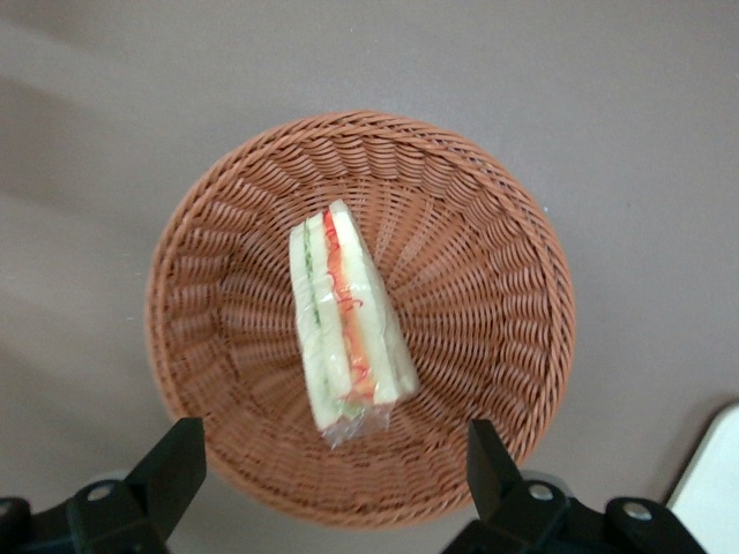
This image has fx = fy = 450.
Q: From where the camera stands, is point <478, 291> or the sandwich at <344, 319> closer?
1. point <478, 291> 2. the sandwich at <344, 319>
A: 2
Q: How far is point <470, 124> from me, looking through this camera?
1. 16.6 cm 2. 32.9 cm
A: 2
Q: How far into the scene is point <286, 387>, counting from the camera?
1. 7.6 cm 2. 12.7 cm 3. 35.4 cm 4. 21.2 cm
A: 3
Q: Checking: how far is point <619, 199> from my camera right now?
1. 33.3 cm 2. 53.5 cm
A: 1
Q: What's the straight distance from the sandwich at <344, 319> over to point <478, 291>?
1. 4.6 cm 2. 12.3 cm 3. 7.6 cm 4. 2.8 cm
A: 2
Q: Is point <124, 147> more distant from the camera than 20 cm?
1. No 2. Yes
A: 2
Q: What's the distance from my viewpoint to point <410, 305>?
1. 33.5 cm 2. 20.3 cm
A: 1
